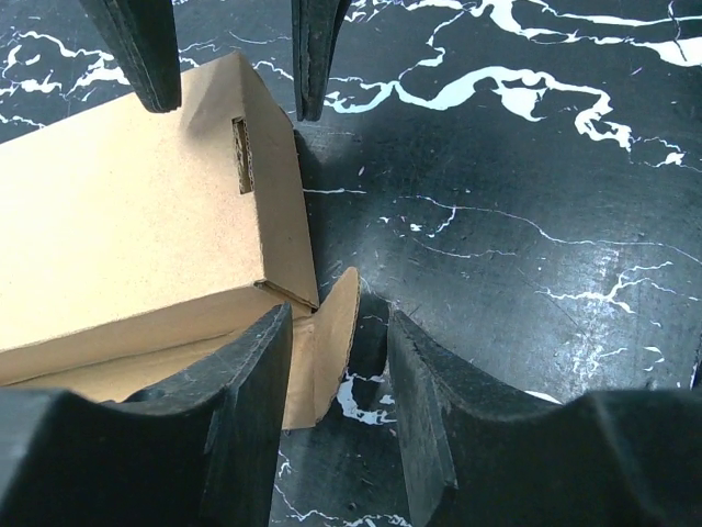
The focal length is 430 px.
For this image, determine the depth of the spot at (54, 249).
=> 15.8 cm from the camera.
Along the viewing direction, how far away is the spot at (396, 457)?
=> Roughly 15.6 cm.
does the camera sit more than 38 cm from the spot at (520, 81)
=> no
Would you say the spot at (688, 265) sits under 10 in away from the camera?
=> yes
